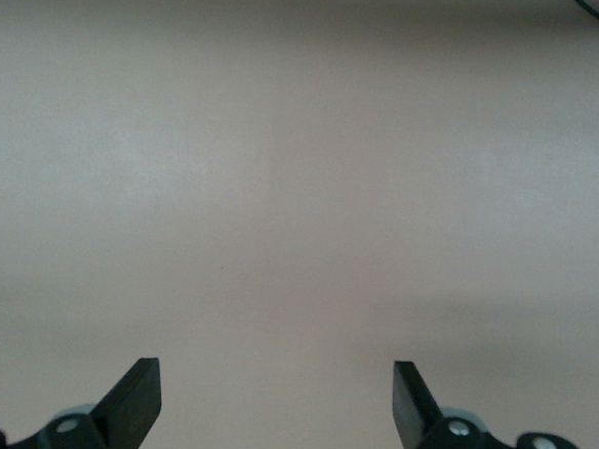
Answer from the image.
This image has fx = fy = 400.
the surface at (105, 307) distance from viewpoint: 54.5 cm.
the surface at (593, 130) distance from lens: 51.9 cm.
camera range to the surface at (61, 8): 53.3 cm.
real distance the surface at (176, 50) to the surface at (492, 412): 65.1 cm.
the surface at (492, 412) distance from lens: 53.3 cm.
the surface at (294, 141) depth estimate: 53.0 cm.
